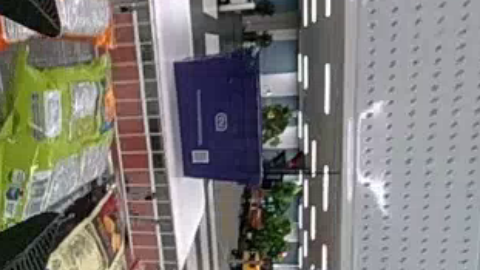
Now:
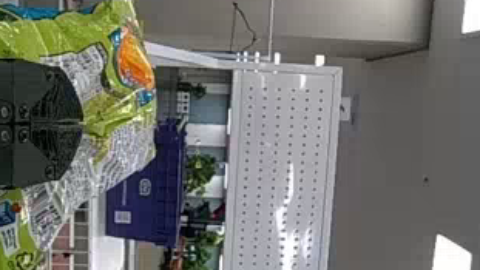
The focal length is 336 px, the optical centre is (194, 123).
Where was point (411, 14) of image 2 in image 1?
out of view
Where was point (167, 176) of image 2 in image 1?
[245, 108]
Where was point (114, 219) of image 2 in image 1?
[192, 160]
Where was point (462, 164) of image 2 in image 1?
out of view
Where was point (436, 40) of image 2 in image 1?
out of view
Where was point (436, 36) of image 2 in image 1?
out of view
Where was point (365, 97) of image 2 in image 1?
hidden
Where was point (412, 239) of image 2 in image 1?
out of view
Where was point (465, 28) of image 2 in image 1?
out of view
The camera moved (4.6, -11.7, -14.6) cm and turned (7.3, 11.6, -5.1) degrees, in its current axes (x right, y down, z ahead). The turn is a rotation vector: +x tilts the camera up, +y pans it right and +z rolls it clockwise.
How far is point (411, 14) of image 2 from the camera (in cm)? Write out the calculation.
Match in image 1: out of view, so can't triangulate
Estimated depth ~ 218.7 cm
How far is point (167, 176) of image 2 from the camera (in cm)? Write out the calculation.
Match in image 1: (245, 108)
Lens distortion: small
Without the rotation = (245, 108) rotated by (-7.3, -11.6, 5.1) degrees = (176, 152)
Disparity in y = 152 - 176 = -24 px
Pixels from centre = 152 - 123 = 29 px
Depth = (focal length * move down - pixels from centre * move ahead) / disparity = (336 * (-11.7) - 29 * (-14.6)) / (-24) = (-3931.2 - (-423.4)) / (-24) = -3507.8 / (-24) = 146.2 cm
